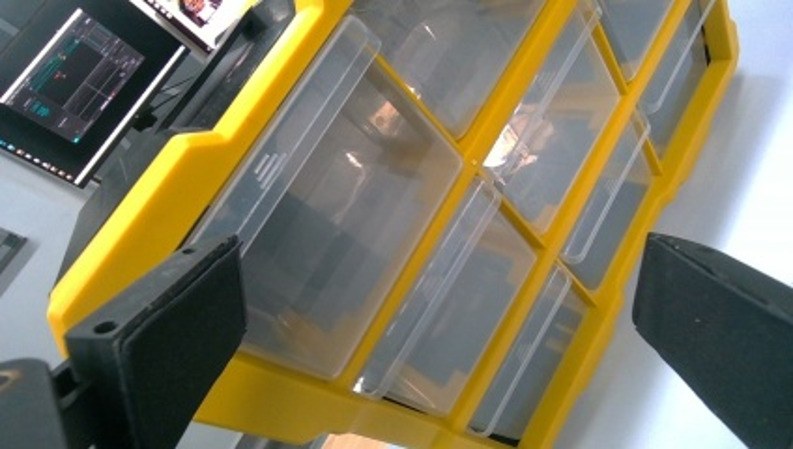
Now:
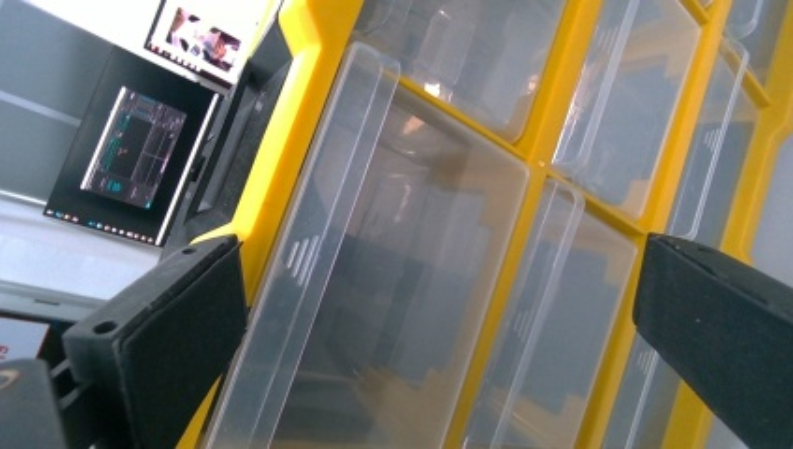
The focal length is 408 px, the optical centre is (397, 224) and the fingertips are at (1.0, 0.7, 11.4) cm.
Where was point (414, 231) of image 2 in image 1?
[355, 198]
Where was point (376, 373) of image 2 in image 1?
[296, 316]
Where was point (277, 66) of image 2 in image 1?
[276, 20]
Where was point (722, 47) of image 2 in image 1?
[633, 116]
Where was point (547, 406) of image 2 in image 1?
[435, 380]
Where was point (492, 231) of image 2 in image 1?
[423, 204]
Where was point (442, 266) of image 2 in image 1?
[374, 231]
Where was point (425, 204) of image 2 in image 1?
[369, 178]
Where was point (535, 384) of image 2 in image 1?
[429, 352]
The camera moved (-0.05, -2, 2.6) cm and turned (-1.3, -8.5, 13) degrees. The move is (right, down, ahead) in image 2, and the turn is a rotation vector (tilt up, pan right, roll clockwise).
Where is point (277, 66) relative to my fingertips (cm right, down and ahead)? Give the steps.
In image 1: (276, 20)
Lens distortion: small
Corrected for the turn = (276, 20) rotated by (1.3, 8.5, -13) degrees = (296, 42)
Shift in y = 42 - 66 = -24 px
Pixels from centre = 42 - 224 = -182 px
Depth = (focal length · move down - pixels from centre · move ahead) / shift = (408 · (-2) - (-182) · 2.6) / (-24) = (-816 - (-473.2)) / (-24) = -342.8 / (-24) = 14.3 cm
Right of the camera = (x - centre x) · depth / focal length = (277 - 397) · 14.3 / 408 = -4.2 cm
Down from the camera = (y - centre y) · depth / focal length = (66 - 224) · 14.3 / 408 = -5.5 cm
Offset = (right, down, depth) - fingertips = (-4.2, -5.5, 14.3) - (1.0, 0.7, 11.4) = (-5.2, -6.2, 2.9) cm
If I closed now, would that point be between the fingertips? no
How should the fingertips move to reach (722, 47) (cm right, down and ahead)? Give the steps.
In image 1: (633, 116)
Lens distortion: small
Corrected for the turn = (633, 116) rotated by (1.3, 8.5, -13) degrees = (687, 31)
Shift in x = 687 - 722 = -35 px
Pixels from centre = 687 - 397 = 290 px
Depth = (focal length · move right - pixels from centre · move ahead) / shift = (408 · (-0.05) - 290 · 2.6) / (-35) = (-20.4 - 754) / (-35) = -774.4 / (-35) = 22.1 cm
Right of the camera ≈ 17.8 cm
Down from the camera ≈ -9.7 cm
Offset = (right, down, depth) - fingertips = (17.8, -9.7, 22.1) - (1.0, 0.7, 11.4) = (16.8, -10.4, 10.7) cm
If I closed now, would that point be between the fingertips? no
